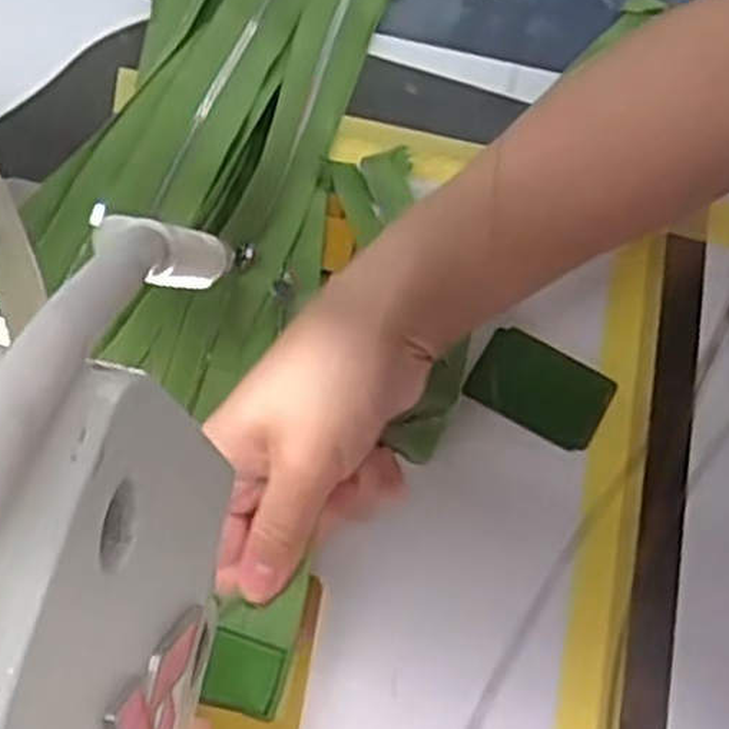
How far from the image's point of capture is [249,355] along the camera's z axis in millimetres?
396

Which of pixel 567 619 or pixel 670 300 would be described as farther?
pixel 670 300

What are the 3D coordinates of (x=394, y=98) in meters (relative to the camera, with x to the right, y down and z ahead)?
(0.014, -0.123, 0.459)

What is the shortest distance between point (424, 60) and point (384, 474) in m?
0.215

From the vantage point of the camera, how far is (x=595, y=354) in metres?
0.415

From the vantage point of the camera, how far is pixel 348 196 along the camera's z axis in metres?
0.432

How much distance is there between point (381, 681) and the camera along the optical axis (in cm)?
37.4

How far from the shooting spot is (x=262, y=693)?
331mm

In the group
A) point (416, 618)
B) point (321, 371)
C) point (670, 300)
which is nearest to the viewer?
point (321, 371)

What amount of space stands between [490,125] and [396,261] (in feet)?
0.526

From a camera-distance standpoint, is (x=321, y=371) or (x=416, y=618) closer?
(x=321, y=371)

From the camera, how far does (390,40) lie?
46.9 cm

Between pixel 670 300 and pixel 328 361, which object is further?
pixel 670 300

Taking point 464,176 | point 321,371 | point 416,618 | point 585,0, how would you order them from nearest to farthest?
point 321,371 → point 464,176 → point 416,618 → point 585,0

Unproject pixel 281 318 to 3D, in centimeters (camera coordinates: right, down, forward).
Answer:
(-3.4, -1.9, 40.5)

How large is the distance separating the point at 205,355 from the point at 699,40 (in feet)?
0.726

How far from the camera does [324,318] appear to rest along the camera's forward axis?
0.319 metres

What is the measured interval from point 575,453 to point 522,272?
3.42 inches

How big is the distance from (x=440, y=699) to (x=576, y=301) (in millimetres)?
173

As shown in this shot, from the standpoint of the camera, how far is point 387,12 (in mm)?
477

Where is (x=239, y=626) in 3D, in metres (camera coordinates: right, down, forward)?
(-0.043, 0.090, 0.337)

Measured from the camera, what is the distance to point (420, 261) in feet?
1.078

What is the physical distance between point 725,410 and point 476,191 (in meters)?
0.176
